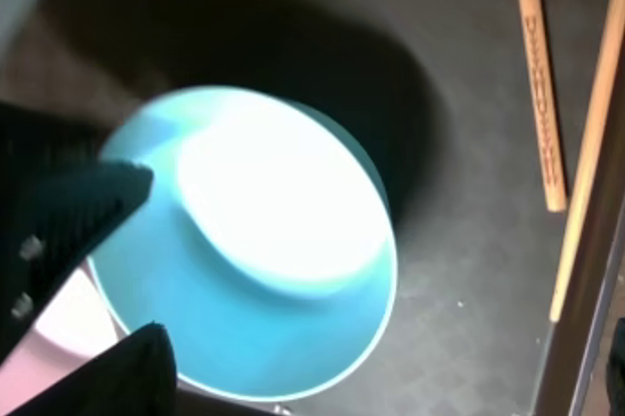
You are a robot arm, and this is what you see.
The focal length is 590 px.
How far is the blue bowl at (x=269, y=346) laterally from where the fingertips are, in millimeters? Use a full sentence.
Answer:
The lateral shift required before the jaws line up with the blue bowl at (x=269, y=346) is 44mm left.
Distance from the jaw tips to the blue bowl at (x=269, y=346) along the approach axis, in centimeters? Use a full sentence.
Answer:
In the gripper's forward direction, the gap from the tips to the blue bowl at (x=269, y=346) measures 10.8cm.
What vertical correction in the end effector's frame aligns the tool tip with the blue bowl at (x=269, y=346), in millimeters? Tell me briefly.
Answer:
Shift 92mm down.
